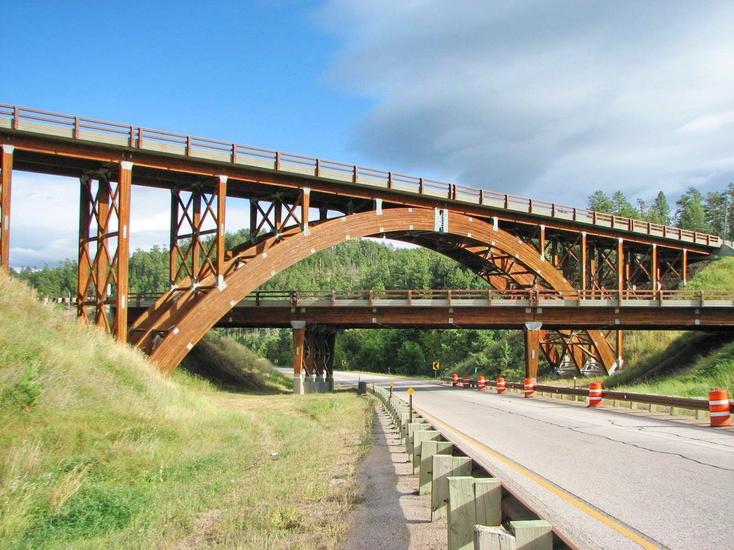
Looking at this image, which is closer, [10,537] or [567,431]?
[10,537]

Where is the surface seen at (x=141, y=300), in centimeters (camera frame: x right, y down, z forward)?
(-1457, 164, 4003)

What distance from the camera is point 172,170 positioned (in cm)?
3045

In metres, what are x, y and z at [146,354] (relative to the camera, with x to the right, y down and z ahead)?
(-10.60, 3.81, 29.77)

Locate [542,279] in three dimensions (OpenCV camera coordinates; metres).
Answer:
(13.86, 0.36, 49.00)

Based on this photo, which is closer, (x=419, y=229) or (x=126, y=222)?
(x=126, y=222)

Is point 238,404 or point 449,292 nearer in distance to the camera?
point 238,404

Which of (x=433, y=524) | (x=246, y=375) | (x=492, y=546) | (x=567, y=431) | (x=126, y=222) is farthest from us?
(x=246, y=375)

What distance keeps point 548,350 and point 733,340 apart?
13.7 meters

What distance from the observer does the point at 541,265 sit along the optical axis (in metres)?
47.8

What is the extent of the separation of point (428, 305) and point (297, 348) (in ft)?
30.2

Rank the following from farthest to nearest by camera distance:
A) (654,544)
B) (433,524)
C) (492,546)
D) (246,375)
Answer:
(246,375), (433,524), (654,544), (492,546)

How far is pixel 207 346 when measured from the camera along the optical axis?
45750 millimetres

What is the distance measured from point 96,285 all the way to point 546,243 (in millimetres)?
35982

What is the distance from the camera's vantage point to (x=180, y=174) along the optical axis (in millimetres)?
31844

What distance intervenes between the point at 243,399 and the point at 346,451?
1836cm

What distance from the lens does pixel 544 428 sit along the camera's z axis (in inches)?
666

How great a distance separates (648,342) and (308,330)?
2977cm

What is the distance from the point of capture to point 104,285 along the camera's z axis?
28.7 metres

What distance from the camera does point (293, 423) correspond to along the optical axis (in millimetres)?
21688

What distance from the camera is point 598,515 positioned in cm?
750

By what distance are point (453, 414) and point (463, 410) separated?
180cm

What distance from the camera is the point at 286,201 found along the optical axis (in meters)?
38.4
